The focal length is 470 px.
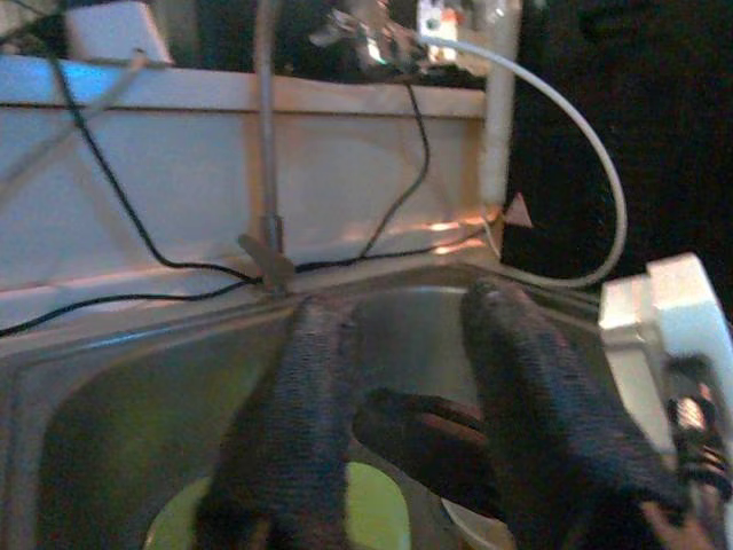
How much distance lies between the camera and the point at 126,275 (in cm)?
46.0

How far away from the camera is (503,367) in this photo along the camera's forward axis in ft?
0.24

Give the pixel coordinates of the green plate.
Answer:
(372, 510)

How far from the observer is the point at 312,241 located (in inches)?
23.11

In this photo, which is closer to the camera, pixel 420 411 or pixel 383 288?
pixel 420 411

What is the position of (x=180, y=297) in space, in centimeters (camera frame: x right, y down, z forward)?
(-19.8, 1.9, 48.2)

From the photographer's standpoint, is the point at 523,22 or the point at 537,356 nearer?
the point at 537,356

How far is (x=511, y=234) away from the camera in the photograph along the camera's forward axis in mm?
600

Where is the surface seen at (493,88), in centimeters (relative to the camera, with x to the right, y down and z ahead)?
(16.2, -25.0, 59.9)

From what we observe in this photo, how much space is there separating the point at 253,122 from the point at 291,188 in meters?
0.09

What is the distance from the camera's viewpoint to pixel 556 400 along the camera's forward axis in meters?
0.06

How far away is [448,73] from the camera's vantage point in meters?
0.63

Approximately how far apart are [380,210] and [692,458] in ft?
1.85

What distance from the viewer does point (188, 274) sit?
1.606ft

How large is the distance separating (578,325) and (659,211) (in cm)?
13.8

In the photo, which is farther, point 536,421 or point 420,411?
point 420,411

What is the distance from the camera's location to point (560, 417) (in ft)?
0.20

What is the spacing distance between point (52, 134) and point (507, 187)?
497mm
